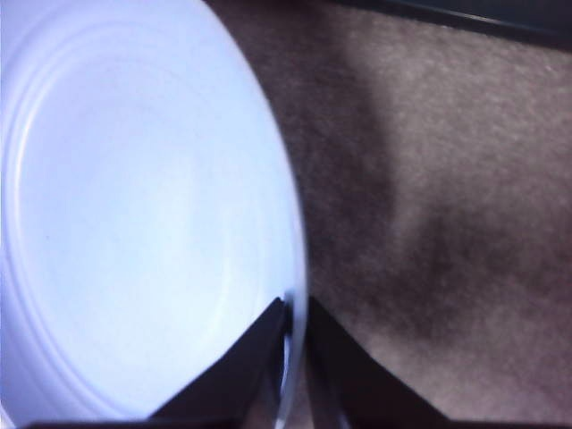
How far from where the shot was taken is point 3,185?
202mm

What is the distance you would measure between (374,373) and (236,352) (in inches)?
1.14

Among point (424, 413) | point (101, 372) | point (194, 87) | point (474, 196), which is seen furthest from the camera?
point (101, 372)

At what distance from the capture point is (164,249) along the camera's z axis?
0.17 meters

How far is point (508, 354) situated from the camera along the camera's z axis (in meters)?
0.11

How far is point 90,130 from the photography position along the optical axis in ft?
0.58

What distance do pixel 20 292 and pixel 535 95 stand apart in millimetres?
238

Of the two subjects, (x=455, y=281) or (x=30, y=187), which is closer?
(x=455, y=281)

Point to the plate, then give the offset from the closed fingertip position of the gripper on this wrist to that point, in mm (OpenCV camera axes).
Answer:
[135,224], offset (-69, -25, 50)

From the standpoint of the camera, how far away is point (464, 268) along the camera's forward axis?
0.11m

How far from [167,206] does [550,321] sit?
0.442 feet

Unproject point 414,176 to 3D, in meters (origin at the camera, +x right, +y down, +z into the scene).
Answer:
(0.035, -0.011, 0.116)

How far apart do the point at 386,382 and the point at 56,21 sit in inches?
6.97

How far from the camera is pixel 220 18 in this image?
0.14m

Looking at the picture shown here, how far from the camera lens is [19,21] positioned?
16.3 centimetres

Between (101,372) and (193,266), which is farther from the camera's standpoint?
(101,372)

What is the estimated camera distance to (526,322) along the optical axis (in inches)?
4.15

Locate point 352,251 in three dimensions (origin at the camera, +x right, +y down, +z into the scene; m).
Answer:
(0.019, 0.012, 0.127)
